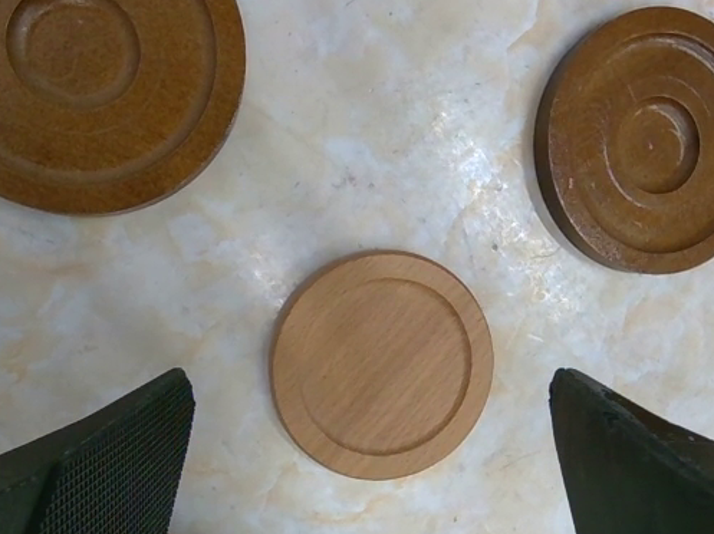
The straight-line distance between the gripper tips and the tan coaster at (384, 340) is 3.6 in.
